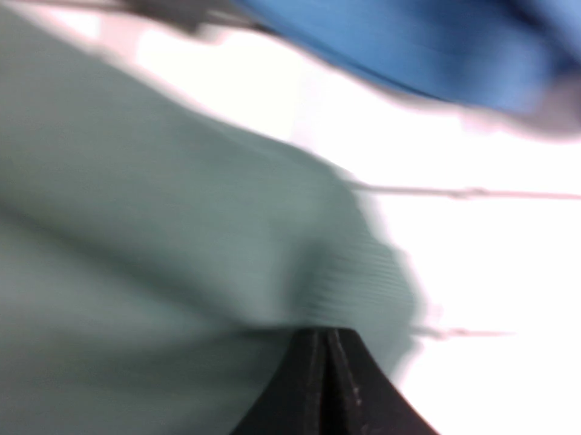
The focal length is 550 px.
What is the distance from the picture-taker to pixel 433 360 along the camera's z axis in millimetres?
141

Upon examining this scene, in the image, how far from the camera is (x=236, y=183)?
5.11 inches

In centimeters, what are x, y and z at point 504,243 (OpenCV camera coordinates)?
(5.8, 0.7, 14.7)

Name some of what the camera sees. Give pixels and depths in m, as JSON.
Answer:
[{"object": "bright blue garment", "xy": [423, 48], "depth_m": 0.136}]

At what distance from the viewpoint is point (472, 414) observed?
0.475ft

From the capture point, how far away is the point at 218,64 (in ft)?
0.422

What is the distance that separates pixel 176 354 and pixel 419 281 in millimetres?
63

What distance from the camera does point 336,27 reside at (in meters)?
0.131

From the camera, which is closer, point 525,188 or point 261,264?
point 261,264

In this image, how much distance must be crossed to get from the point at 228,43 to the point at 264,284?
5.7cm

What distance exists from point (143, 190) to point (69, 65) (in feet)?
0.103

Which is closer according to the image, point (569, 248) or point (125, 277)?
point (125, 277)

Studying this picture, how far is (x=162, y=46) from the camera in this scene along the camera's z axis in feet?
0.414

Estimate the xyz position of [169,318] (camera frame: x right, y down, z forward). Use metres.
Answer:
(-0.027, 0.023, 0.124)

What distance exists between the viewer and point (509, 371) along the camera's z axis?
147 mm

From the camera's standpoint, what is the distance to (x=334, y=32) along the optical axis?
13.1 cm
